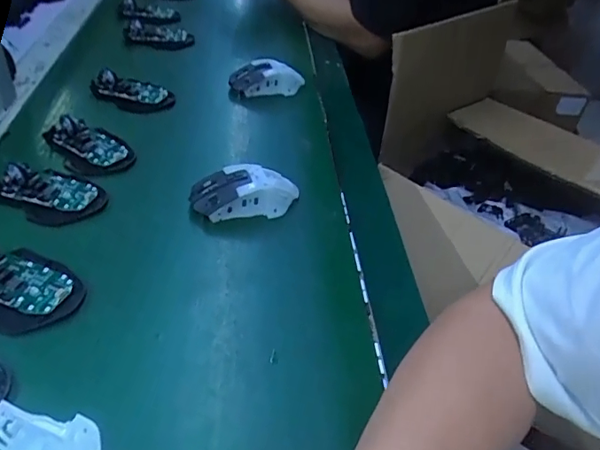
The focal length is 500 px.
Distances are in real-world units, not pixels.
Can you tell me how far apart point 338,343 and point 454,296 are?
0.877 ft

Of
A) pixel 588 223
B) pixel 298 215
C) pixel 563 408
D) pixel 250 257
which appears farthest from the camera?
pixel 588 223

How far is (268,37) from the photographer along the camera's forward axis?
1.08 meters

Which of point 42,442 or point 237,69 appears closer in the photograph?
point 42,442

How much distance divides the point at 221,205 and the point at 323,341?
0.583 ft

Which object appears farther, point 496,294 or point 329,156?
point 329,156

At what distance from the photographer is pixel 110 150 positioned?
574 mm

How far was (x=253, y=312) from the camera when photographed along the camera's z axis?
0.42m

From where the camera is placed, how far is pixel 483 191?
85.2 centimetres

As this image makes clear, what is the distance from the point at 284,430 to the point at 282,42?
867 mm

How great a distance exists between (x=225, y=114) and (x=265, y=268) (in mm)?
308

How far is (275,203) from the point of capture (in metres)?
0.52

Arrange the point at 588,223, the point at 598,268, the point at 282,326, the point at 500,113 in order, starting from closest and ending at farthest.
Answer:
the point at 598,268 → the point at 282,326 → the point at 588,223 → the point at 500,113

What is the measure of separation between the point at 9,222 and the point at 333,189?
1.109ft

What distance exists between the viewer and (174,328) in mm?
413

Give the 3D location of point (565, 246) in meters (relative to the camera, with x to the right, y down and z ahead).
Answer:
(0.178, 0.015, 0.333)

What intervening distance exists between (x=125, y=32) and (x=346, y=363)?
0.69m

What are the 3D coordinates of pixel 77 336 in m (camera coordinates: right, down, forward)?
(-0.177, 0.088, 0.395)

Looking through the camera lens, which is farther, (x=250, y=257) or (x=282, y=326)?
(x=250, y=257)

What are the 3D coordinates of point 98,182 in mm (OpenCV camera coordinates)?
(-217, -45, 538)

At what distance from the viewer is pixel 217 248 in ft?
1.59

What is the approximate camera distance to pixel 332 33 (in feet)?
2.93

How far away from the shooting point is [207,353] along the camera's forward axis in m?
0.40
